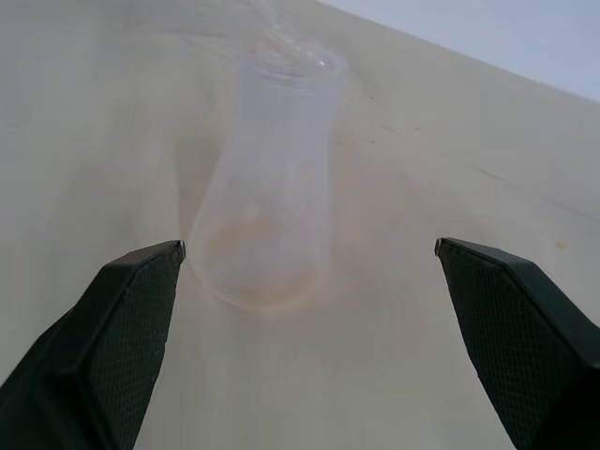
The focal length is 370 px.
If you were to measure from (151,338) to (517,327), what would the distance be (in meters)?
0.073

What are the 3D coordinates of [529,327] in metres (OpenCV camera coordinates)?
(0.041, 0.018, 0.065)

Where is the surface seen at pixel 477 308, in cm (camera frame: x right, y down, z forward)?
(4.1, 1.9, 8.2)

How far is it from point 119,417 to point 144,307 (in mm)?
20

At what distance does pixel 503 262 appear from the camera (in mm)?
73

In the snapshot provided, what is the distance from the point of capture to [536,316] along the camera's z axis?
0.208ft

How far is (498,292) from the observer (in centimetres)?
7.3

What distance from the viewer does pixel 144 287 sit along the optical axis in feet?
0.242

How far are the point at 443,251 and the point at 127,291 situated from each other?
0.078m

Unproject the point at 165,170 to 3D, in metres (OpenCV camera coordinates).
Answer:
(-0.083, -0.035, 0.237)

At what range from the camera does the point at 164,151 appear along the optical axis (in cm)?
24.8

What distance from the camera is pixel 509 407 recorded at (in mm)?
69

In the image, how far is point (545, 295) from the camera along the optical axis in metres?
0.065

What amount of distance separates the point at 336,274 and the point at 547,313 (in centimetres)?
14.5

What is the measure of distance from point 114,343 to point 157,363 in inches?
0.94

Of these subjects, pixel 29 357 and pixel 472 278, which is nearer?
pixel 29 357

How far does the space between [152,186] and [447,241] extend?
0.186 meters

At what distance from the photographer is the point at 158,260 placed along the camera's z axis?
0.268 feet

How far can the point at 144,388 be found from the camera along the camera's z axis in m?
0.075
